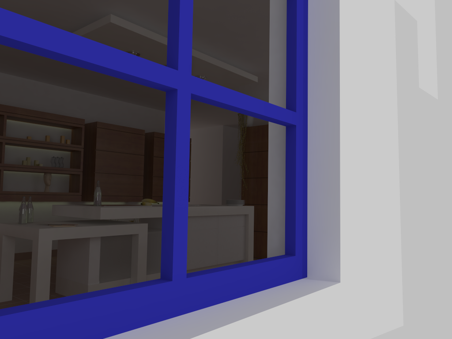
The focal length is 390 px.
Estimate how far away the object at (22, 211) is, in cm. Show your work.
Endpoints: (23, 196), (22, 223)
Real span ≈ 23.2 cm
Apparent span = √((23 - 22)² + (223 - 196)²) = 27 px
Distance from the camera = focal length · real span / apparent span = 390 · 23.2 / 27 = 335.1 cm
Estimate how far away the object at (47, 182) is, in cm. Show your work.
Endpoints: (47, 173), (47, 192)
Real span ≈ 26.4 cm
Apparent span = 192 - 173 = 19 px
Distance from the camera = focal length · real span / apparent span = 390 · 26.4 / 19 = 541.9 cm
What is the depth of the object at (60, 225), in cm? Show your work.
Endpoints: (48, 225), (75, 225)
Real span ≈ 22.5 cm
Apparent span = 75 - 48 = 27 px
Distance from the camera = focal length · real span / apparent span = 390 · 22.5 / 27 = 325.0 cm
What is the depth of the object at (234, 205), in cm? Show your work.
Endpoints: (226, 205), (244, 205)
Real span ≈ 22.3 cm
Apparent span = 244 - 226 = 18 px
Distance from the camera = focal length · real span / apparent span = 390 · 22.3 / 18 = 483.2 cm
